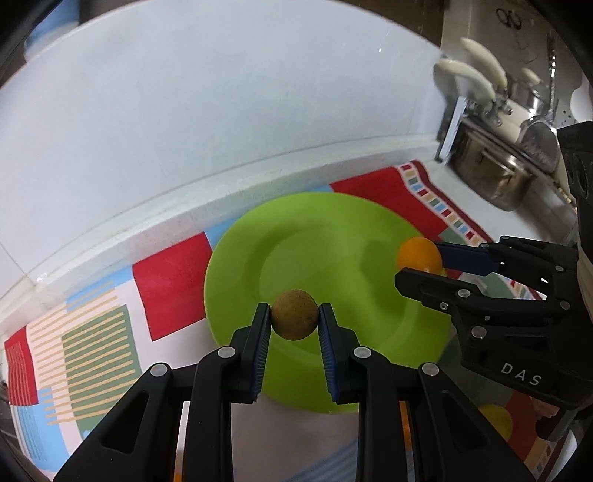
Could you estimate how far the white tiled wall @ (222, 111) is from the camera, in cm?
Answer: Around 16.5 cm
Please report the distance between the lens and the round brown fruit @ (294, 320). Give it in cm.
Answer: Around 10.6 cm
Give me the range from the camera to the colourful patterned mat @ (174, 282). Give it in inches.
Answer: Around 7.4 in
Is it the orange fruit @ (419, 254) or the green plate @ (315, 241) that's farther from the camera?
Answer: The green plate
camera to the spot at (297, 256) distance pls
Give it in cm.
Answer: Around 21.1 cm
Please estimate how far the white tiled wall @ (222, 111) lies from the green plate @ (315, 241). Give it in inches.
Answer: Around 6.0 in
